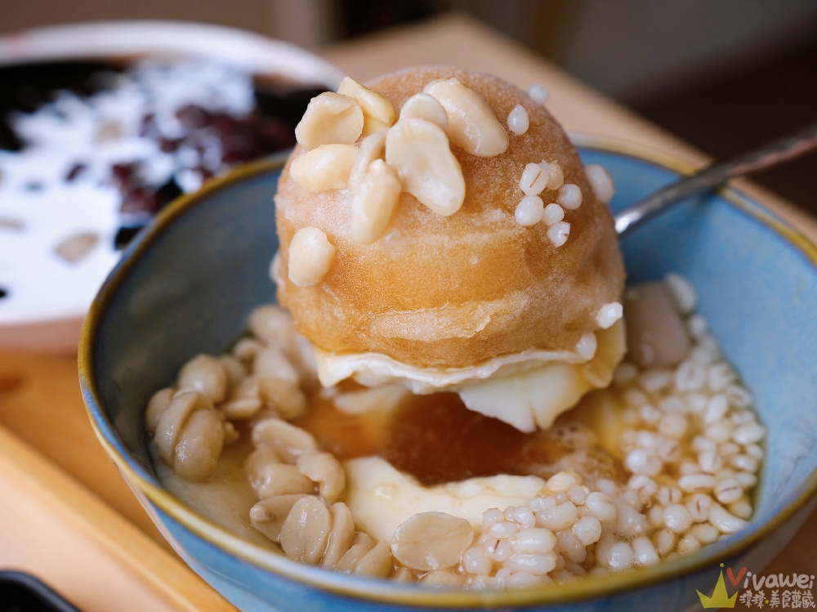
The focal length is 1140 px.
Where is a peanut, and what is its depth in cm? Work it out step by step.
Pixel: (426, 165)
Edge pixels: (398, 121), (456, 211)
Apparent span = sqrt((456 - 398)^2 + (211 - 121)^2) = 107 px
Real span: about 1.8 cm
Depth = focal length * real span / apparent span = 1140 * 1.8 / 107 = 19.2 cm
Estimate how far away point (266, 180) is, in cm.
26.5
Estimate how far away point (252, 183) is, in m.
0.264
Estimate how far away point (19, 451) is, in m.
0.245
